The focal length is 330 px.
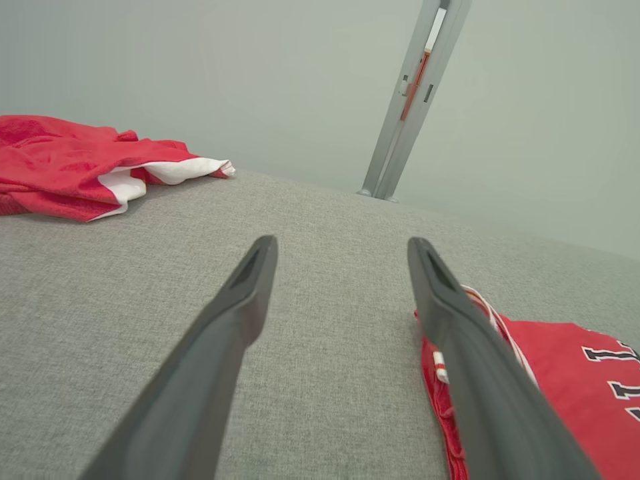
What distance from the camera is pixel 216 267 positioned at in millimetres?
263

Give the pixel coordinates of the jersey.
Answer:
(605,400)

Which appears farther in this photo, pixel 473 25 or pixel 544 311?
pixel 473 25

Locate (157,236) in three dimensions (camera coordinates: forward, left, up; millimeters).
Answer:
(277, 137, 3)

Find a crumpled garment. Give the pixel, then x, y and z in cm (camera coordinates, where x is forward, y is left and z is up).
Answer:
[39, 160], at (29.7, 25.9, 7.4)

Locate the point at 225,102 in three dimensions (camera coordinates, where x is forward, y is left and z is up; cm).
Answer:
(66.4, 19.5, 28.5)

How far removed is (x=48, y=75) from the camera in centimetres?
63.3

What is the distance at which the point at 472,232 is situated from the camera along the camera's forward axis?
0.434 metres

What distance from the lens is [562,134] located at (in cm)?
67.8

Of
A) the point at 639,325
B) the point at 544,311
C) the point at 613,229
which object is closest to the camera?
the point at 544,311

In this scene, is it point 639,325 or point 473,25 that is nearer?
point 639,325

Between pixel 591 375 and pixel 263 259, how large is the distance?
0.266 metres

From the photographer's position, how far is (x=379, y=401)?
0.205 meters

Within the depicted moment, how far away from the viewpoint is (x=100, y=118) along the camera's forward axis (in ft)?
2.249

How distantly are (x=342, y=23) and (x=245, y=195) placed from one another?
428 mm

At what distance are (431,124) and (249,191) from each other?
1.559 ft

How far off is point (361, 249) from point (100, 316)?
0.219 meters

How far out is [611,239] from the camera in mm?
834

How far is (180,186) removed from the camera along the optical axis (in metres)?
0.353
